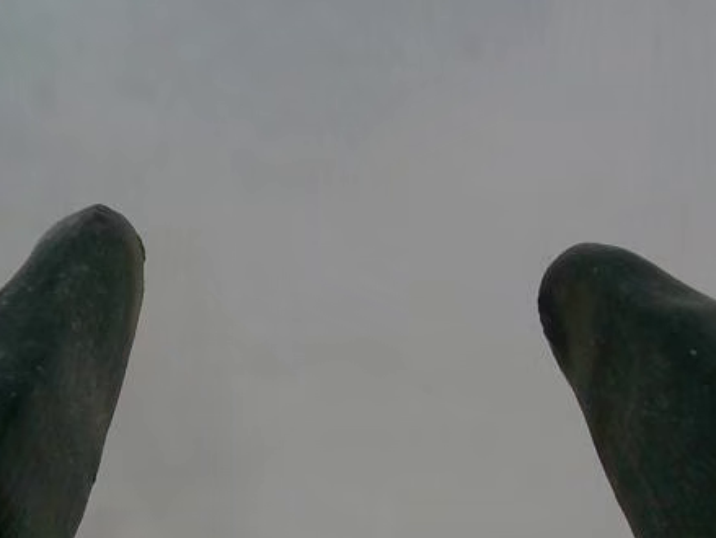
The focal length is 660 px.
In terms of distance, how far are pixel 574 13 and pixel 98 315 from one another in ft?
0.556

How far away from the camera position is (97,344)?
0.252ft

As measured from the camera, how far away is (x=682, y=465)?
0.072 meters

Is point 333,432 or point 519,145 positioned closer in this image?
point 519,145

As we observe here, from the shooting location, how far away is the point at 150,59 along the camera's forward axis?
212mm

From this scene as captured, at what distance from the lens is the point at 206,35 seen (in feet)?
0.672

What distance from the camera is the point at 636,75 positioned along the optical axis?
0.675 ft

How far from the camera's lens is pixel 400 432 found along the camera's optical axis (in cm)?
33.7

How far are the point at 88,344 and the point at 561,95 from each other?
17.8 centimetres

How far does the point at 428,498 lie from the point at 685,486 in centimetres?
32.4

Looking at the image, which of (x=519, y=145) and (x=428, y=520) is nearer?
(x=519, y=145)

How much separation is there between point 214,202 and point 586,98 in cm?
13.6

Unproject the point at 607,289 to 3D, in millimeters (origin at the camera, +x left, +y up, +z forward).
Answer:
(-32, -3, 89)

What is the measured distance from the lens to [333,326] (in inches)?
11.48

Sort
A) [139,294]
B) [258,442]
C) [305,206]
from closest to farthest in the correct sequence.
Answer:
[139,294], [305,206], [258,442]

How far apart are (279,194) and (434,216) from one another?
0.058 metres

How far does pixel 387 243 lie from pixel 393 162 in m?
0.037

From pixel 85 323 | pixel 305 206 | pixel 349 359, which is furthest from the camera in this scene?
pixel 349 359

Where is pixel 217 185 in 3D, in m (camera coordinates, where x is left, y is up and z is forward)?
(0.053, 0.032, 0.246)

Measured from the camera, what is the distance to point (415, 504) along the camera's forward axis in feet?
1.261

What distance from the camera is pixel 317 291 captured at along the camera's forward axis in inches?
10.96

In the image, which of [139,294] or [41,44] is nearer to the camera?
[139,294]

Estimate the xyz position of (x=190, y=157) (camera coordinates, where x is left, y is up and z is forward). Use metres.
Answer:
(0.062, 0.041, 0.238)
